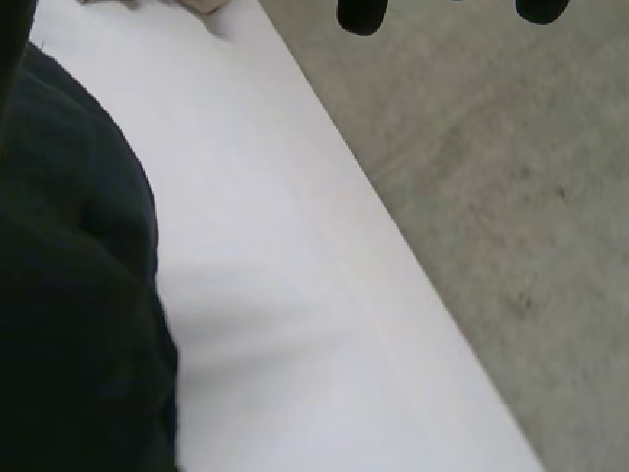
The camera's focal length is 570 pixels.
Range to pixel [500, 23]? Its depth is about 60.9 cm.
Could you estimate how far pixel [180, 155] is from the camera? Its depth is about 43.9 cm.
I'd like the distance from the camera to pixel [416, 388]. Around 50.1 cm.
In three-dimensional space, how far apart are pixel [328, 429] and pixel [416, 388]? It's about 13.8 cm.
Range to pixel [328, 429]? 38.6 cm, roughly.
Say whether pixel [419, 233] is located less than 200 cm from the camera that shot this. Yes
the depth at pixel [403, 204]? Close to 67.8 cm.
